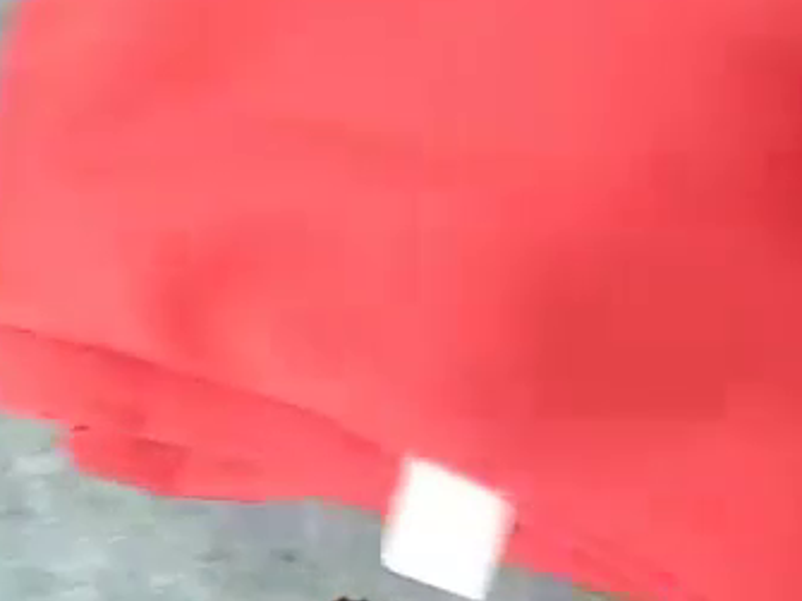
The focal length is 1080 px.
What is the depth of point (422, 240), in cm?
16.0
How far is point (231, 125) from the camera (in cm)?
15.7
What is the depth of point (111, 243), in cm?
15.6
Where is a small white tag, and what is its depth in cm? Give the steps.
Position in the image: (444, 523)
Edge pixels: (427, 582), (463, 478)
Apparent size = √((463 - 427)² + (582 - 478)²) = 110 px
Physical size ≈ 1.8 cm
Depth = focal length · physical size / apparent size = 1080 · 1.8 / 110 = 17.7 cm
